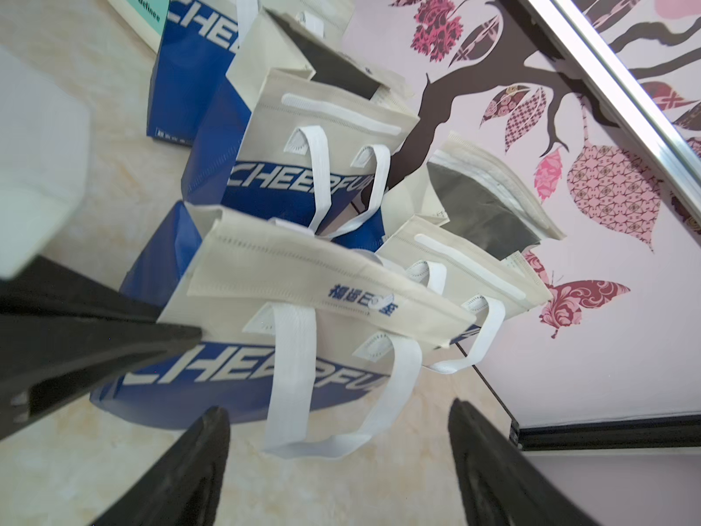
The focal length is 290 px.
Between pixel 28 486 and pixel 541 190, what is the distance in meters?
0.693

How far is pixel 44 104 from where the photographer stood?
0.052 meters

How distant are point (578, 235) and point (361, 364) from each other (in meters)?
0.457

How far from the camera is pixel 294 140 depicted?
285 mm

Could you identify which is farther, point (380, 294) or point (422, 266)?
point (422, 266)

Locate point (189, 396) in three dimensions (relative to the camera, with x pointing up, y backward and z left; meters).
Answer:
(-0.080, -0.189, 0.104)

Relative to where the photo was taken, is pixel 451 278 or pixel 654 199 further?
pixel 654 199

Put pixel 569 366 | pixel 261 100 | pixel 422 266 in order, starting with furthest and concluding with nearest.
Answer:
1. pixel 569 366
2. pixel 422 266
3. pixel 261 100

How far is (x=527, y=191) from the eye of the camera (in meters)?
0.327

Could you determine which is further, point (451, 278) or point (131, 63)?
point (131, 63)

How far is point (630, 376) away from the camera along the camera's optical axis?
535 millimetres

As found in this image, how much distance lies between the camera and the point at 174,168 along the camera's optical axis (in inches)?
16.84

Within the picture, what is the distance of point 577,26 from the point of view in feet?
1.230

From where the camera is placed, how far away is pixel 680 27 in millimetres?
352

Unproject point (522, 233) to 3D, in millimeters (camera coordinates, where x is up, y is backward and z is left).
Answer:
(34, -356, -203)

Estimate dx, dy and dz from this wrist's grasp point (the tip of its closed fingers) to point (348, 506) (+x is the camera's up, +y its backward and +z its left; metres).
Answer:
(-0.236, -0.283, 0.000)

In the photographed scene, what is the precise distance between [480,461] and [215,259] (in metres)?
0.112

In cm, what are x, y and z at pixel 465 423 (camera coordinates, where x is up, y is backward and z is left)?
(-4.3, -8.9, -3.3)

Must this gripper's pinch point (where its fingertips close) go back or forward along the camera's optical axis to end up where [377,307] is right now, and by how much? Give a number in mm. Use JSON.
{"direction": "forward", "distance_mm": 90}

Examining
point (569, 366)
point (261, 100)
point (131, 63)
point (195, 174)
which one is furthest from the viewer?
point (569, 366)

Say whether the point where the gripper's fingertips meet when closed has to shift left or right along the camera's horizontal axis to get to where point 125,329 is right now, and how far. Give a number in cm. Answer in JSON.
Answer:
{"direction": "left", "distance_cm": 8.3}

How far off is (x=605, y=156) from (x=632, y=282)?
19.3 cm

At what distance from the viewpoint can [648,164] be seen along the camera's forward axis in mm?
415

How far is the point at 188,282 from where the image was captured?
12.6 centimetres

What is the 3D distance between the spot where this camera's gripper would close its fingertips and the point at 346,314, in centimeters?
8.8

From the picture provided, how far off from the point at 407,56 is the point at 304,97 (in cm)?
36.0

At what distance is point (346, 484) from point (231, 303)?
35.2cm
